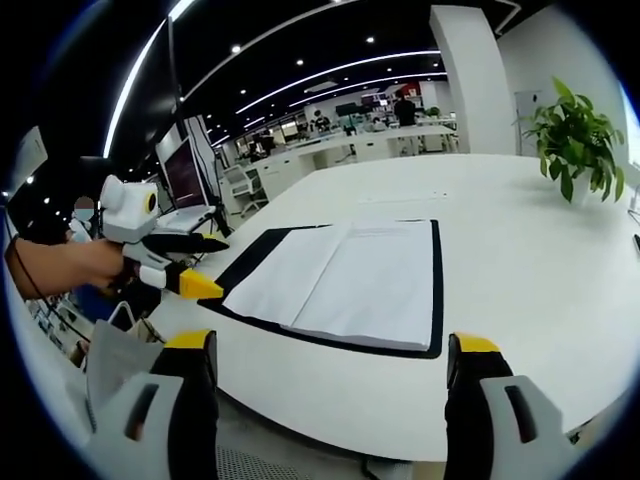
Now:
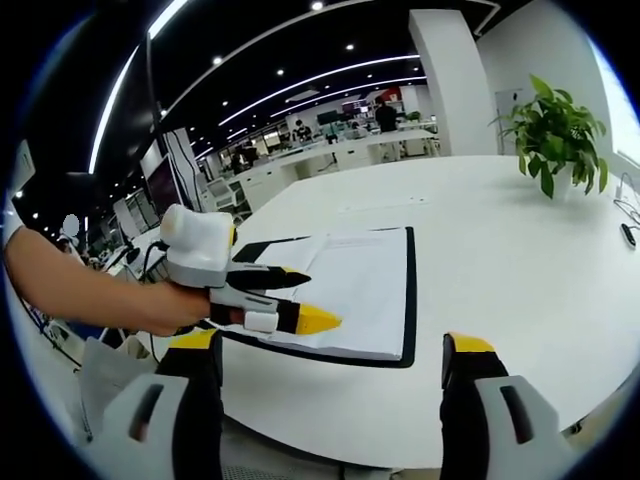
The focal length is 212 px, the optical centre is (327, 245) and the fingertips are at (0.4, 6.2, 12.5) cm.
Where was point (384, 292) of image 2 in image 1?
[411, 283]
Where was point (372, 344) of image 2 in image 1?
[400, 334]
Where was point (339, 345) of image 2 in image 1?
[366, 334]
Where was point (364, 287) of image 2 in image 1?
[390, 277]
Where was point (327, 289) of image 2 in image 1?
[352, 278]
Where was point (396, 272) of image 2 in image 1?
[422, 264]
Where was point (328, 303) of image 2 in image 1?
[353, 292]
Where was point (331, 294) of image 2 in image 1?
[356, 283]
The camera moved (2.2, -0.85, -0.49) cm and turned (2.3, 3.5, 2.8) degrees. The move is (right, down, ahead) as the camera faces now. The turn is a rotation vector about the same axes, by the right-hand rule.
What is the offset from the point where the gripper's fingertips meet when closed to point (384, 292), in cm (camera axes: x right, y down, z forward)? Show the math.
Match in image 1: (411, 283)
Lens distortion: too large to triangulate
Estimated depth ≈ 29.5 cm
Right of the camera ≈ 8.2 cm
Down from the camera ≈ 6.9 cm
From the fingertips = (right, down, depth) − fingertips = (8.2, 6.9, 29.5) − (0.4, 6.2, 12.5) = (7.8, 0.7, 17.0) cm
If I closed now, would that point be between the fingertips? no
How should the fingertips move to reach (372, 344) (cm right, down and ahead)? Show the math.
Match in image 1: (400, 334)
Lens distortion: too large to triangulate
Estimated depth ≈ 22.7 cm
Right of the camera ≈ 5.3 cm
Down from the camera ≈ 11.8 cm
From the fingertips = (right, down, depth) − fingertips = (5.3, 11.8, 22.7) − (0.4, 6.2, 12.5) = (4.9, 5.6, 10.2) cm
If I closed now, would that point be between the fingertips? no
